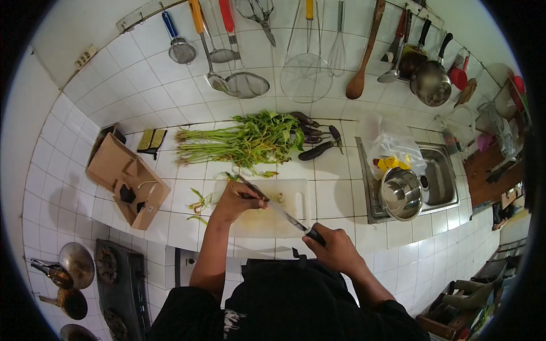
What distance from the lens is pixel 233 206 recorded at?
360 mm

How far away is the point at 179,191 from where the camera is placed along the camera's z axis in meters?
0.710

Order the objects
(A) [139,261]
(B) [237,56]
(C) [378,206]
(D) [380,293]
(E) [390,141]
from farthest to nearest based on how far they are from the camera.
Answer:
(A) [139,261]
(C) [378,206]
(E) [390,141]
(B) [237,56]
(D) [380,293]

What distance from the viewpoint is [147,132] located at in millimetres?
849

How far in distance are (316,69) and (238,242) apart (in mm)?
688

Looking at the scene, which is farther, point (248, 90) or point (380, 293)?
point (248, 90)

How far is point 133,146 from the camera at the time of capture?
2.988 feet

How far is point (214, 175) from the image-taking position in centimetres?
72.6

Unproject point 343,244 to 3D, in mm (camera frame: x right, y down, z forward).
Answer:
(147, 149, 298)

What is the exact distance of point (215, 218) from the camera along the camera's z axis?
0.375 m

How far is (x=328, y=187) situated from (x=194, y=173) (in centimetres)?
57.6

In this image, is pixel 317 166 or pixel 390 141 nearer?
pixel 390 141

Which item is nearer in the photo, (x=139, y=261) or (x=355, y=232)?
(x=355, y=232)

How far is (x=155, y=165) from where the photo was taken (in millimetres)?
774

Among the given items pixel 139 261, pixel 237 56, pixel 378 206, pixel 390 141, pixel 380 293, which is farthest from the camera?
pixel 139 261

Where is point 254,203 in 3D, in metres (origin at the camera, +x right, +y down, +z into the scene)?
(-0.028, 0.071, 0.352)

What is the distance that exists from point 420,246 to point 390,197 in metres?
1.371

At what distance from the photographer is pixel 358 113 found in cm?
71.8

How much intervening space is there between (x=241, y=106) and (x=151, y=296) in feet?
3.951

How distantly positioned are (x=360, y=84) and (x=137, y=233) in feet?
3.880

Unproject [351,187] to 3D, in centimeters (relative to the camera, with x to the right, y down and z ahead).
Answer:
(34.1, 7.9, 65.6)

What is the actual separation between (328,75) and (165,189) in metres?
0.807

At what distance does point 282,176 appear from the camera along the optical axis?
69.8cm
